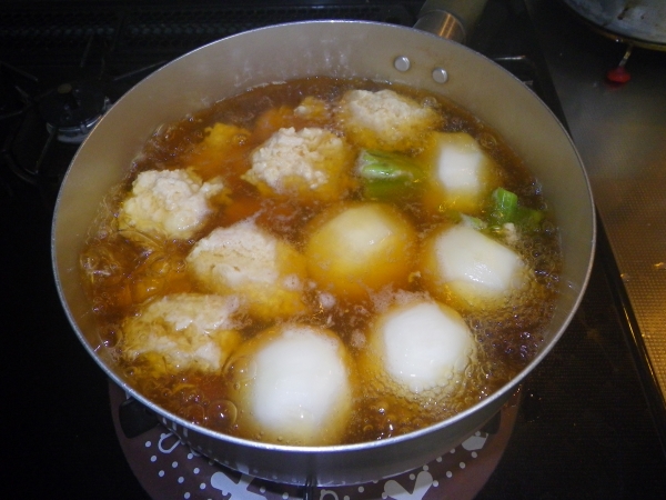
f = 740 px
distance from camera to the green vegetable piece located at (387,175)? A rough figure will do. The camera is 303 mm from the green vegetable piece located at (387,175).
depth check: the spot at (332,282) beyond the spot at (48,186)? no
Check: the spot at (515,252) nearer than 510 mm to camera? yes
